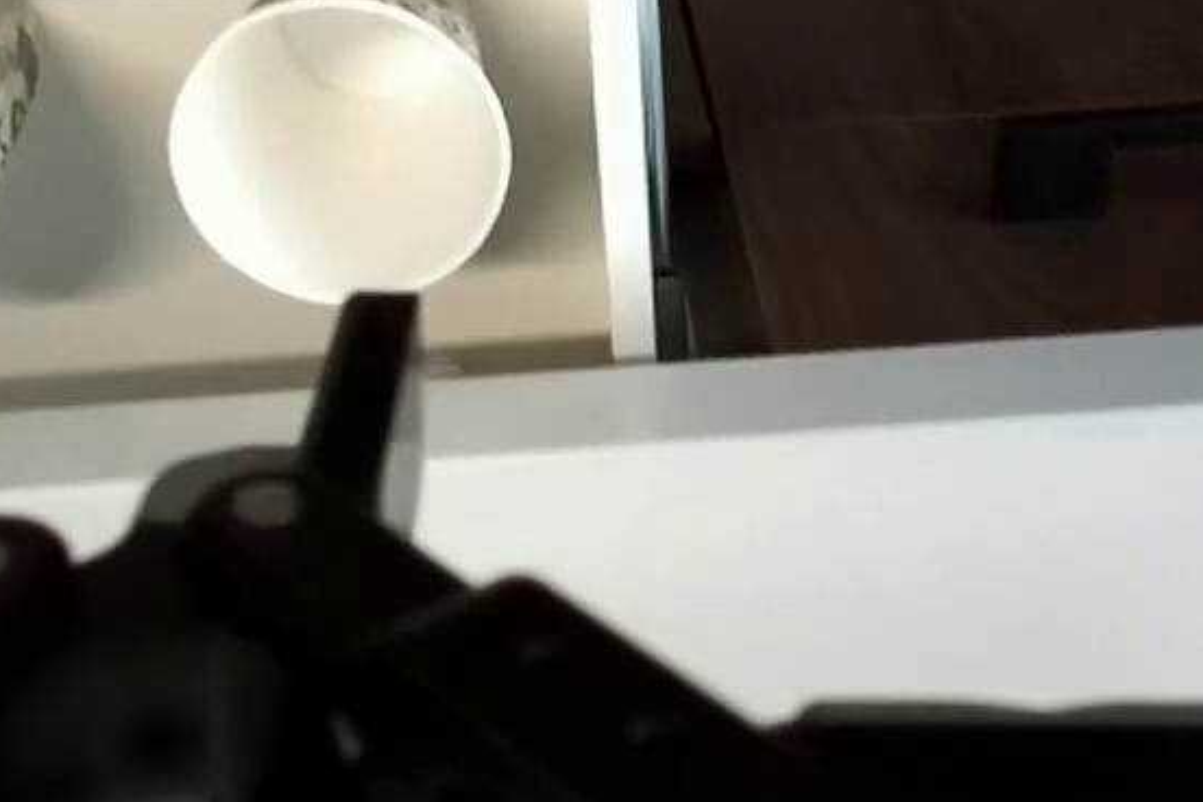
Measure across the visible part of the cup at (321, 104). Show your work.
Real size ≈ 8.9 cm
Edges: (237, 20), (471, 254)
Size in the image = √((471 − 237)² + (254 − 20)²) = 331 px
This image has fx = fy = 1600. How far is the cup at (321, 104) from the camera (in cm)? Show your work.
Depth = focal length × real size / size in the image = 1600 × 8.9 / 331 = 43.0 cm
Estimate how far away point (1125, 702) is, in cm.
45.6
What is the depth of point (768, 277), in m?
0.495
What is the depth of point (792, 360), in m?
0.449
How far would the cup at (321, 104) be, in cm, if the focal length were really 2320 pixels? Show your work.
Depth = focal length × real size / size in the image = 2320 × 8.9 / 331 = 62.4 cm
